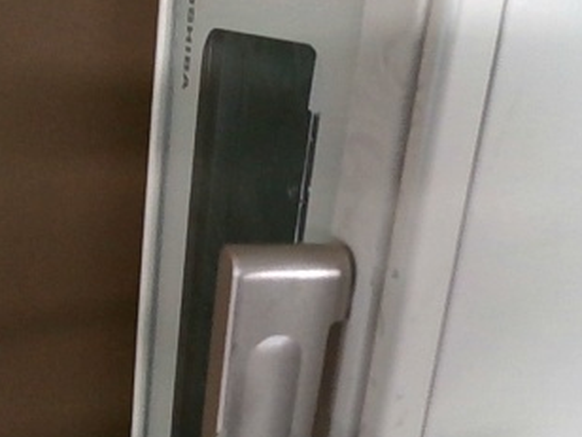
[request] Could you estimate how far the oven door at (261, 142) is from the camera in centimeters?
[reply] It's 20.9 cm away.
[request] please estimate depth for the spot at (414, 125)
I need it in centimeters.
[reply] The camera is 14.1 cm from the spot at (414, 125).
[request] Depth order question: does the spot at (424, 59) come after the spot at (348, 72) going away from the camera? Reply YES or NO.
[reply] NO
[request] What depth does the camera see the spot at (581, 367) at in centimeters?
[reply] 17.5 cm or so.
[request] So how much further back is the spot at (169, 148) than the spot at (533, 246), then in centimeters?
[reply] 13.7 cm behind.
